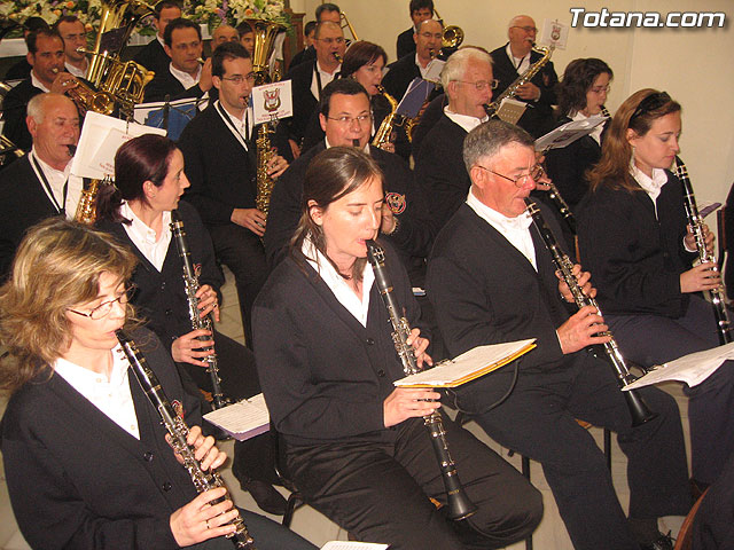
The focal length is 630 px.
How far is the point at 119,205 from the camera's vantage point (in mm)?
3016

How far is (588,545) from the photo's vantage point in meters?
2.44

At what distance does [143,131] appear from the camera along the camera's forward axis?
3295 millimetres

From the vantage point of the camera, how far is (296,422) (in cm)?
220

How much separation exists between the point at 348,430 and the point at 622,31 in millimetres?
5797

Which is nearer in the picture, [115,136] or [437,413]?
[437,413]

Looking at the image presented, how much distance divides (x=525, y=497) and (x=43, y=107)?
3.36 meters

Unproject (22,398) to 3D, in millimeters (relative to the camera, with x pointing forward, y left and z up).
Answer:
(1775, 965, -345)

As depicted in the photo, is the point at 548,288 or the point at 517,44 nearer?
the point at 548,288

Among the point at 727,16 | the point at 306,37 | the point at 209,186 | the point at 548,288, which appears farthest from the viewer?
the point at 306,37

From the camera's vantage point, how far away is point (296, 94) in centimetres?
615

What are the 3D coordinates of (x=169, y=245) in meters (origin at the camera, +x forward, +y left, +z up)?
(3.10, 0.97, 0.14)

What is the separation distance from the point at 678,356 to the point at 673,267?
0.58 metres

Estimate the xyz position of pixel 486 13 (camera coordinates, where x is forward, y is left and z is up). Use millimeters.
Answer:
(8141, -1539, 3365)

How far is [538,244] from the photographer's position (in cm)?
282

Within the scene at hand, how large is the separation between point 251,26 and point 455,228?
473 centimetres

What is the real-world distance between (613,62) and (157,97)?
4.79 m

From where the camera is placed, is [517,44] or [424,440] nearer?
[424,440]

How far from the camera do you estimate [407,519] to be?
209 centimetres

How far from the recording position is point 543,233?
275cm

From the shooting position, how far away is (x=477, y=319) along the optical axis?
2574mm

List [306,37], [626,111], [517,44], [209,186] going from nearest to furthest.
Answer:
[626,111] < [209,186] < [517,44] < [306,37]

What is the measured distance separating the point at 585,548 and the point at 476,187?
1521mm
